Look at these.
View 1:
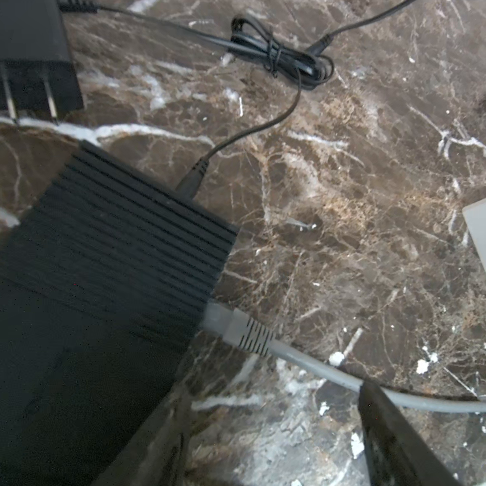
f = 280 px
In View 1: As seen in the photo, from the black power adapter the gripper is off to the right.
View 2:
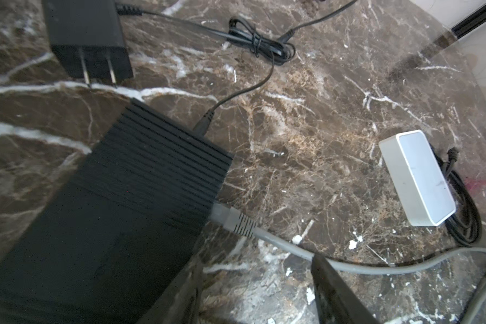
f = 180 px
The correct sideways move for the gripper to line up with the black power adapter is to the left.
